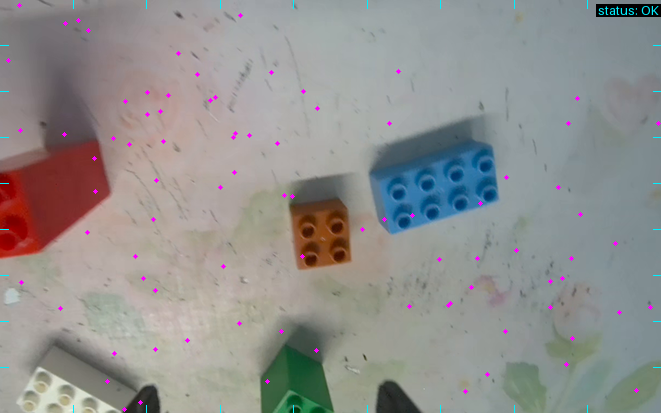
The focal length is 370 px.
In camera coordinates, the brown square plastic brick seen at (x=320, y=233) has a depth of 22cm.
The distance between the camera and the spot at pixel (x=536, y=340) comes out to 30cm.
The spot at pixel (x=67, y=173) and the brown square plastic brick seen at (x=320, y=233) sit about 14cm from each other.
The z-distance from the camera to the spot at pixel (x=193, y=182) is 21cm.
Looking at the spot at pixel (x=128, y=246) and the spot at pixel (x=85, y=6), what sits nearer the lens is the spot at pixel (x=85, y=6).
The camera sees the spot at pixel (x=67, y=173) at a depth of 15cm.
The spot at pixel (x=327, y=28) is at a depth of 20cm.
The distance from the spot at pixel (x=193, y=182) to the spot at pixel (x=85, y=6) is 11cm.
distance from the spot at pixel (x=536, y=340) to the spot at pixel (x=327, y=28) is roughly 25cm
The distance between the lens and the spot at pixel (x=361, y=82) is 22cm.
